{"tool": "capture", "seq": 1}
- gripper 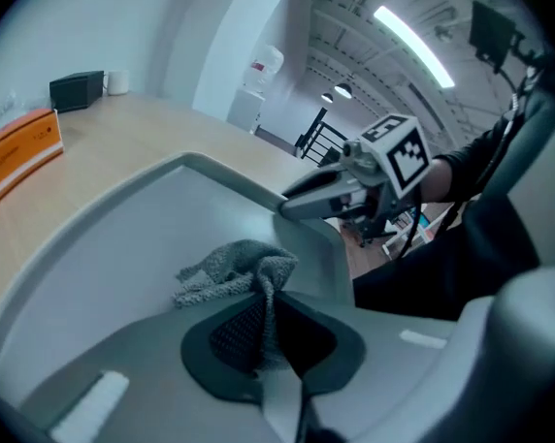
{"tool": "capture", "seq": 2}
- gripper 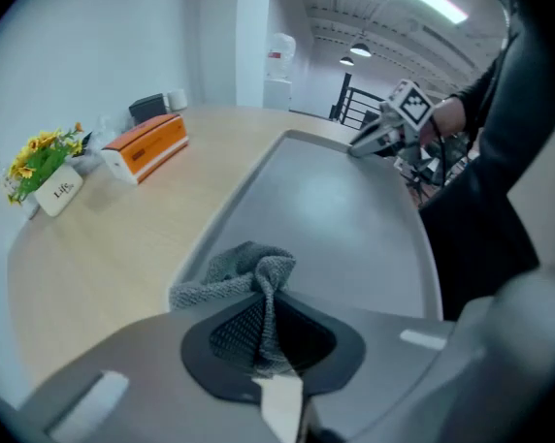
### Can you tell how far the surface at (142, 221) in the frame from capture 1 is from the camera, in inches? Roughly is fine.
About 4 inches

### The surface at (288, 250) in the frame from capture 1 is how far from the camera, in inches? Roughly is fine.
About 7 inches

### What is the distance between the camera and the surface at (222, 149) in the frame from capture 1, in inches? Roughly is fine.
About 11 inches

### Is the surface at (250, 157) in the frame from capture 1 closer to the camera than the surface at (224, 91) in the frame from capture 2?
Yes

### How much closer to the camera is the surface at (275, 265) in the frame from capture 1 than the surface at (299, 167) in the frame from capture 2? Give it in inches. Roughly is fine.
5 inches

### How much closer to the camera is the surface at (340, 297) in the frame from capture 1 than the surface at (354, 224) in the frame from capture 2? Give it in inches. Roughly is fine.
1 inch

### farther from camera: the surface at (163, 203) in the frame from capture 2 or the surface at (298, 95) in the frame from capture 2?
The surface at (298, 95) in the frame from capture 2

